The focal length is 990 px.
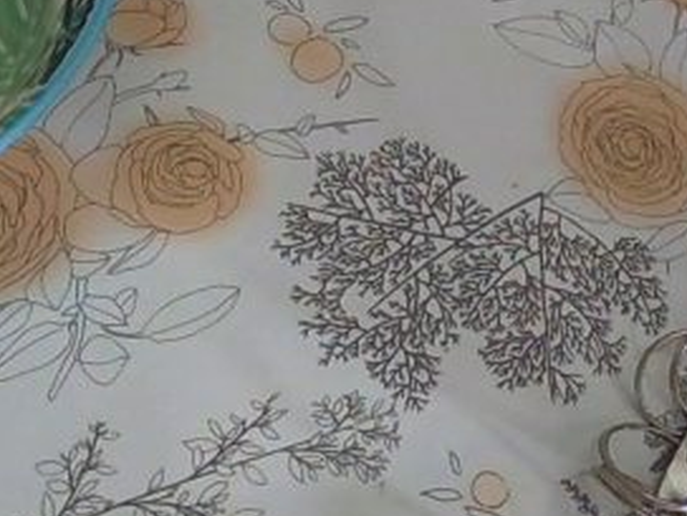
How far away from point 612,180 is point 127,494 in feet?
0.411

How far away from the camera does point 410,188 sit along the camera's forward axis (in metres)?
0.216

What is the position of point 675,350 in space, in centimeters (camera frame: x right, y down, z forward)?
(7.2, 2.0, 21.0)

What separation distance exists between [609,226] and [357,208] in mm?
58

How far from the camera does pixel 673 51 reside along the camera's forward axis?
242mm

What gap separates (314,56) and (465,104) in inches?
1.44

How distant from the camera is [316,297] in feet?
0.666

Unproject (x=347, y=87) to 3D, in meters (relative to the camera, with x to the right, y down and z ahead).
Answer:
(0.001, -0.039, 0.223)

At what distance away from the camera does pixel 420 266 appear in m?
0.209

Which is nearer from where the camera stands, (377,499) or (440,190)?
(377,499)

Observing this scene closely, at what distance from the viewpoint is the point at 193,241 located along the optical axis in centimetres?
20.4

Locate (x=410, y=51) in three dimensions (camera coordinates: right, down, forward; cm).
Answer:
(1.6, -4.8, 23.0)

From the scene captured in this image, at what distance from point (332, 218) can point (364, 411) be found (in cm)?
4.2

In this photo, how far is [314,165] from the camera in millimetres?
215

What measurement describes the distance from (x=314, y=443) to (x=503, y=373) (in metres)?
0.042

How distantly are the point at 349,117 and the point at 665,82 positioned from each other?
3.19 inches

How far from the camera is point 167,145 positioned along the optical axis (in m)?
0.211

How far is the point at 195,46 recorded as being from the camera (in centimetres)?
22.2

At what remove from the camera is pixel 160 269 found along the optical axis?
0.200 m
